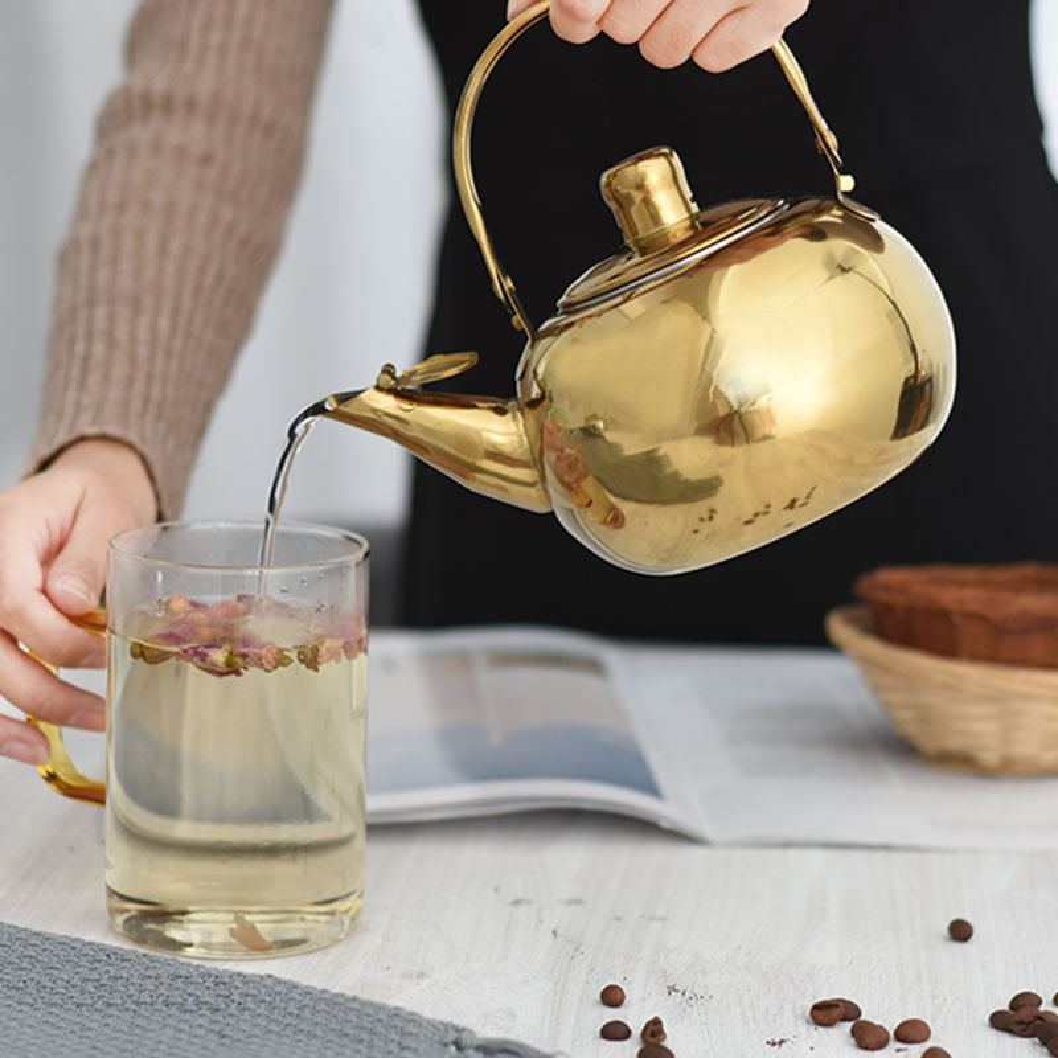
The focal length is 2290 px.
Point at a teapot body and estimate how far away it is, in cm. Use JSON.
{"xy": [739, 389], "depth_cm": 73.1}
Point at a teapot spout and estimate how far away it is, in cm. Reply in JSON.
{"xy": [455, 438], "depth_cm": 78.8}
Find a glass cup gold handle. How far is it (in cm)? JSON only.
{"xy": [57, 746], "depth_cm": 85.5}
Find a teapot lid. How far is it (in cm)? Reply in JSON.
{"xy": [661, 224], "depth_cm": 76.8}
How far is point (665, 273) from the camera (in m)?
0.747
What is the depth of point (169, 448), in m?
1.015
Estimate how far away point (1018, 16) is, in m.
1.180
